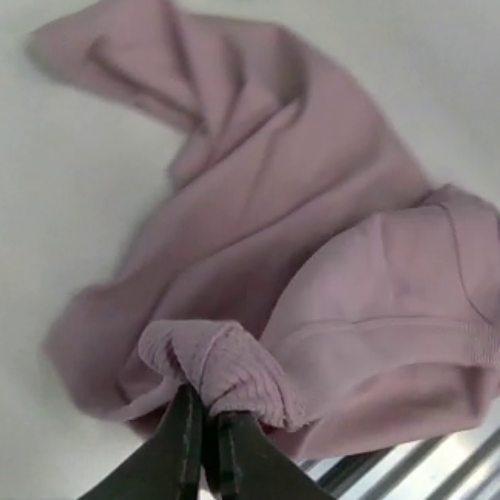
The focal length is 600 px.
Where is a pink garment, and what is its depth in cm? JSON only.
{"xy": [340, 300], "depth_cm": 30.7}
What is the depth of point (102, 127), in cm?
33.3
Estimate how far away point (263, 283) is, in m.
0.326
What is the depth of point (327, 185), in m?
0.346
